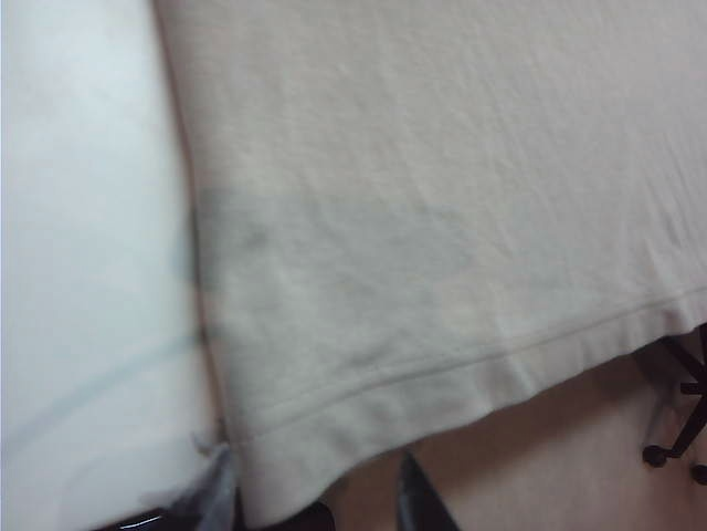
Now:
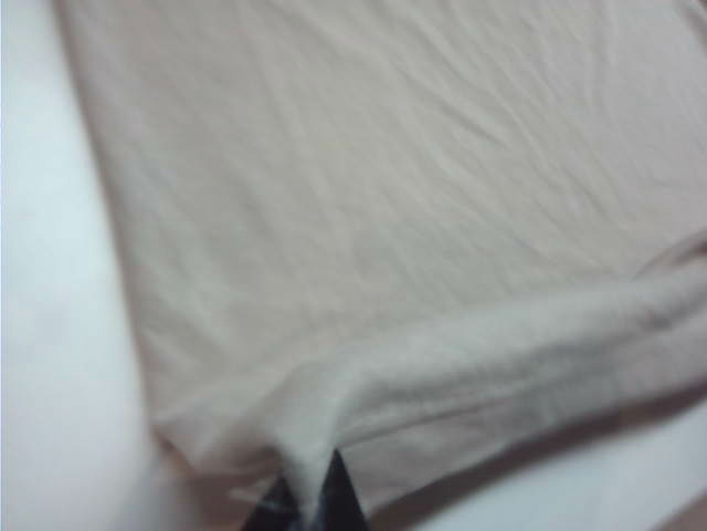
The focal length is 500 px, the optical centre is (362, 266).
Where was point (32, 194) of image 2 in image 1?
out of view
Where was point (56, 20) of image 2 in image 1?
out of view
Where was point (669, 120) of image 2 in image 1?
out of view
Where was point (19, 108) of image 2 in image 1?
out of view
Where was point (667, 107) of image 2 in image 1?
out of view
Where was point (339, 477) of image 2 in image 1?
on the gripper
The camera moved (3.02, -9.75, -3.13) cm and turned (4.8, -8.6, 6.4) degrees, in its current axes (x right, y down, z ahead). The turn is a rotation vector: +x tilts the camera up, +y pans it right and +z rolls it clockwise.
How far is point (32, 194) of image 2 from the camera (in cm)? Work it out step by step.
Match in image 1: out of view, so can't triangulate
Depth by eye ≈ 17.2 cm
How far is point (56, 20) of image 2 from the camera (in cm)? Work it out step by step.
Match in image 1: out of view, so can't triangulate
Depth by eye ≈ 19.0 cm
